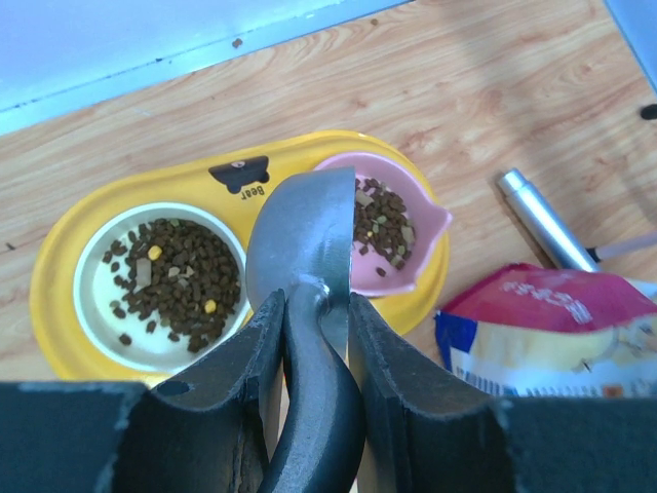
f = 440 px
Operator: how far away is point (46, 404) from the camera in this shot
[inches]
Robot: 1.3
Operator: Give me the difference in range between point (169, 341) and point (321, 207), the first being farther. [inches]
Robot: 7.4
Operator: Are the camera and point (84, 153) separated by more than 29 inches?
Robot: no
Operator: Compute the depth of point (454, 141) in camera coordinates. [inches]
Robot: 19.1
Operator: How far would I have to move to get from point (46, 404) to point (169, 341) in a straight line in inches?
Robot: 13.2
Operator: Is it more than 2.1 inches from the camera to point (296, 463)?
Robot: yes
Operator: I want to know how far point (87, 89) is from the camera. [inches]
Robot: 15.6
